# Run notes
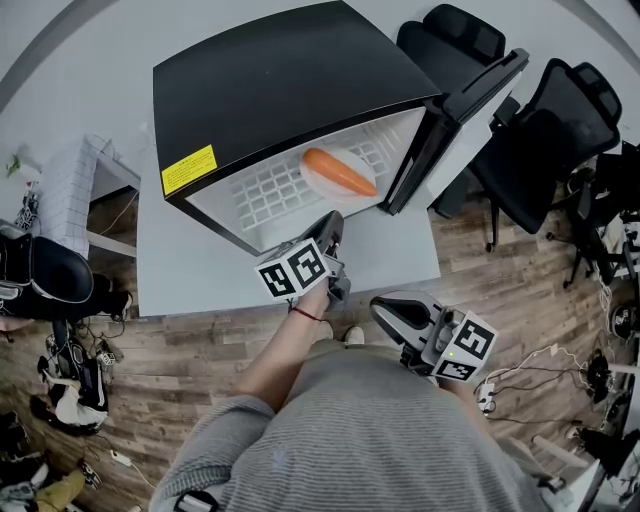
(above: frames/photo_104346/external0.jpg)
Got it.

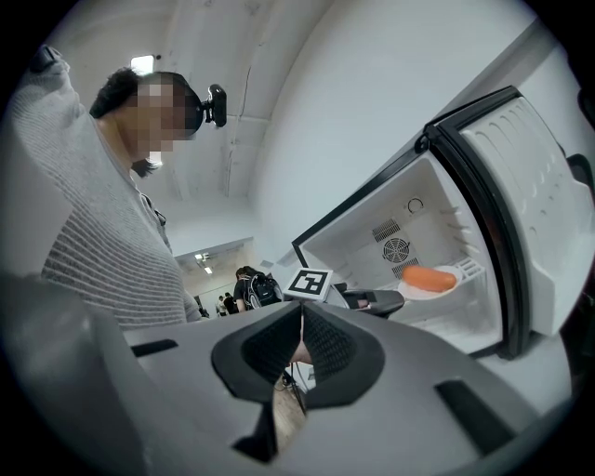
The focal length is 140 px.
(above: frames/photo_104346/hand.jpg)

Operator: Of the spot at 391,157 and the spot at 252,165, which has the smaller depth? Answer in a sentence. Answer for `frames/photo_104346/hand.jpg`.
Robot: Checking the spot at 391,157 against the spot at 252,165, the one with less depth is the spot at 391,157.
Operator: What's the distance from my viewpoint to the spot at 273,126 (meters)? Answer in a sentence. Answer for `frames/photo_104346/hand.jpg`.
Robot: The camera is separated from the spot at 273,126 by 1.54 metres.
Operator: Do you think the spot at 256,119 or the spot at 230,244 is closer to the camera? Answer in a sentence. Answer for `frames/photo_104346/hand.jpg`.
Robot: Looking at the spot at 256,119 and the spot at 230,244, the camera sits closer to the spot at 256,119.
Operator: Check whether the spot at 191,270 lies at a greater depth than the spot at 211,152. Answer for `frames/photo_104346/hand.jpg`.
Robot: Yes
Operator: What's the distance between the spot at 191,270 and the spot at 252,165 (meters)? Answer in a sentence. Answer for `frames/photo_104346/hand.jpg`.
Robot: The segment joining the spot at 191,270 and the spot at 252,165 has a length of 3.83 metres.
